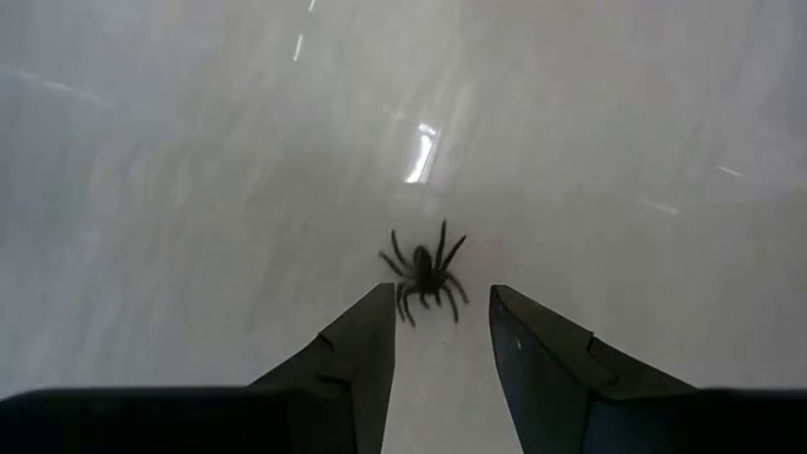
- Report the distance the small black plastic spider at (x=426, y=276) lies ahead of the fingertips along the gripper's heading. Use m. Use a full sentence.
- Along where the gripper points, the separation between its tips and the small black plastic spider at (x=426, y=276) is 0.025 metres.
